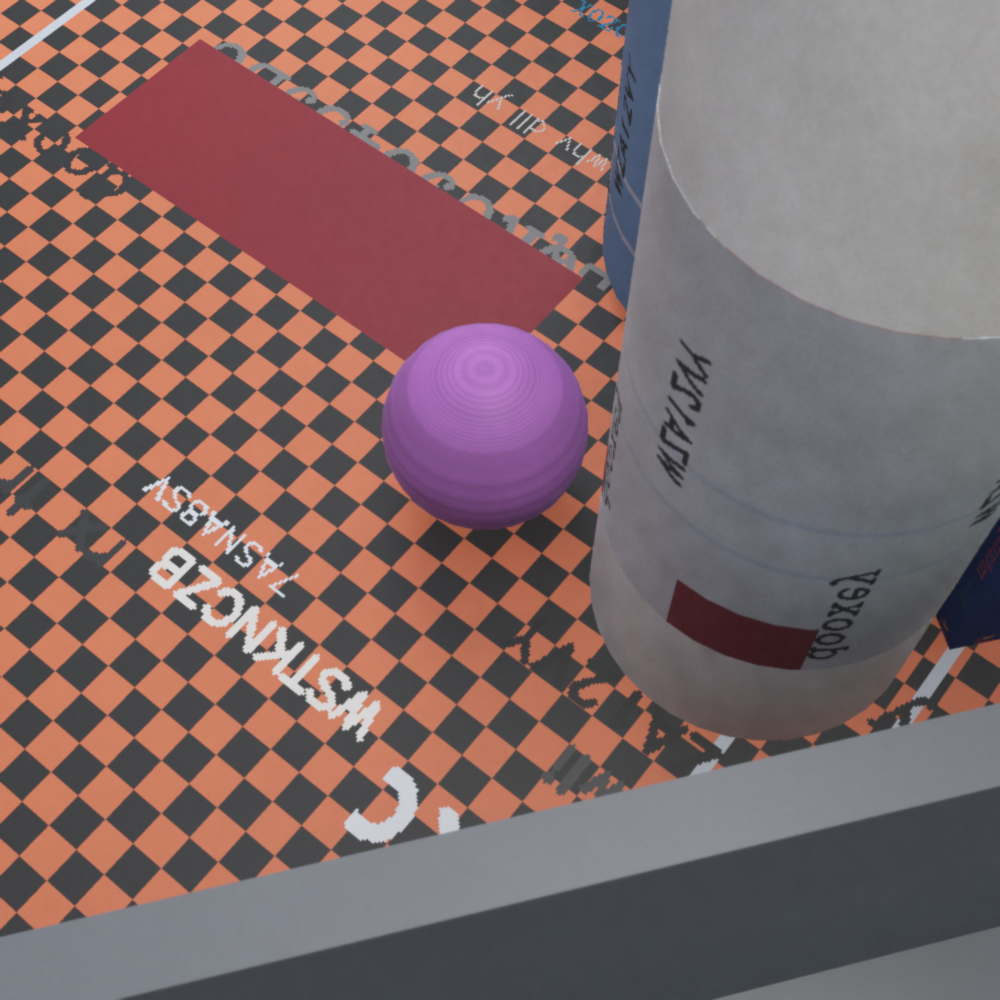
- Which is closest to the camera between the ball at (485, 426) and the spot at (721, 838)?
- the spot at (721, 838)
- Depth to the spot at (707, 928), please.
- roughly 0.225 meters
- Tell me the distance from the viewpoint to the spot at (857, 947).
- roughly 0.275 meters
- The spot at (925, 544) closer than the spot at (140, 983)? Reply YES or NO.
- NO
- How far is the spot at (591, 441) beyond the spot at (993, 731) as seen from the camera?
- roughly 0.163 meters
